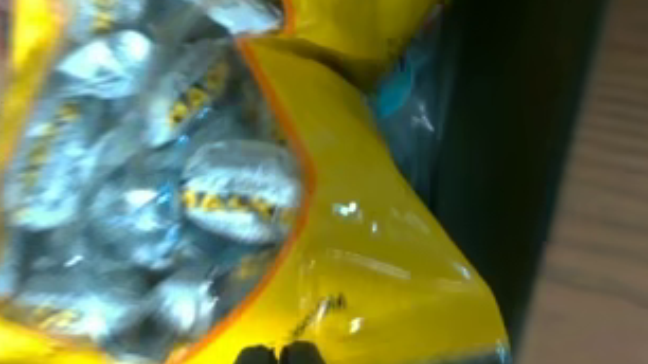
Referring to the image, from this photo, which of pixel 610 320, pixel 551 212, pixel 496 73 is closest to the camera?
pixel 551 212

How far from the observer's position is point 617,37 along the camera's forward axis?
0.176 metres

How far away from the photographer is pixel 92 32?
0.115m

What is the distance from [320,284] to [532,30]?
2.18 inches

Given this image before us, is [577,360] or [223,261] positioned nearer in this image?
[223,261]

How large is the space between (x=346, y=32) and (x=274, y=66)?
14 mm

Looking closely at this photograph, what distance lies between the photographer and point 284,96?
0.377ft

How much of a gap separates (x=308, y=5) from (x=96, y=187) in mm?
49

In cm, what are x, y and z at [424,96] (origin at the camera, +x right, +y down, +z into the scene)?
(2.1, -1.9, 14.9)

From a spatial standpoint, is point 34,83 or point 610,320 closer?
point 34,83

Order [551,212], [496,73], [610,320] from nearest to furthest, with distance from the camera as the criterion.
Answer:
[551,212] < [496,73] < [610,320]

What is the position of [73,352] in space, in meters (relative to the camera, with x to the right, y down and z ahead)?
(-0.047, 0.032, 0.126)

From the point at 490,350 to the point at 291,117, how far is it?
5.1 centimetres

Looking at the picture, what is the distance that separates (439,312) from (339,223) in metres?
0.022

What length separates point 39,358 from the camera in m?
0.128

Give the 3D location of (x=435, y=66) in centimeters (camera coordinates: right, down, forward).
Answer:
(2.3, -2.5, 14.8)

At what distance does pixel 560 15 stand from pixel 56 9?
0.085 meters

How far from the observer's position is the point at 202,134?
0.116 meters

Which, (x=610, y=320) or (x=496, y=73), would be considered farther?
(x=610, y=320)

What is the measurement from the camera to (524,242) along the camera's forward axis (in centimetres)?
11.4

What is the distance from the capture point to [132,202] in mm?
119

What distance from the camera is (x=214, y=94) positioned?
11.5 centimetres

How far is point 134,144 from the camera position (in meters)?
0.117
